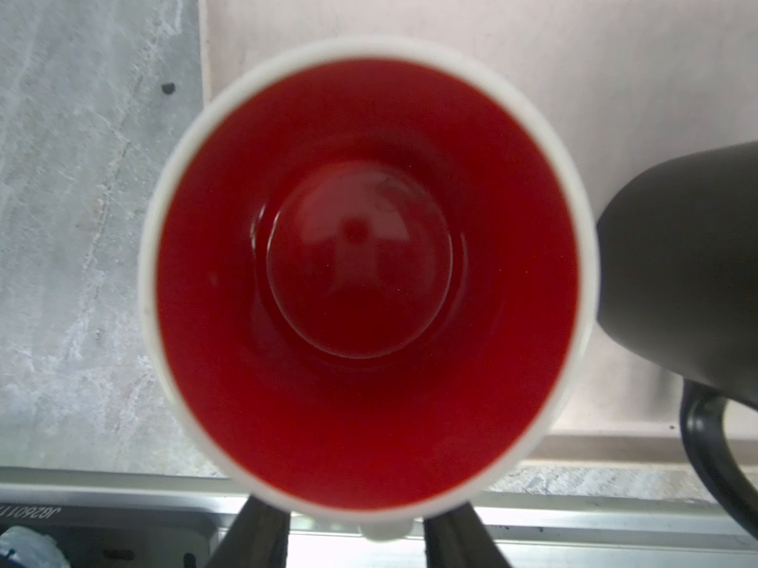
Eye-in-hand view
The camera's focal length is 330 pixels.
Estimate the sideways and vertical offset of the frame rail at pixel (11, 512) from the gripper's line of sight. Answer in cm. Answer in a sentence. Correction is 17 cm to the left and 8 cm down.
What is the remaining forward travel for the fingers to reach the frame rail at pixel (11, 512)? Answer in cm. Tell me briefly. 4 cm ahead.
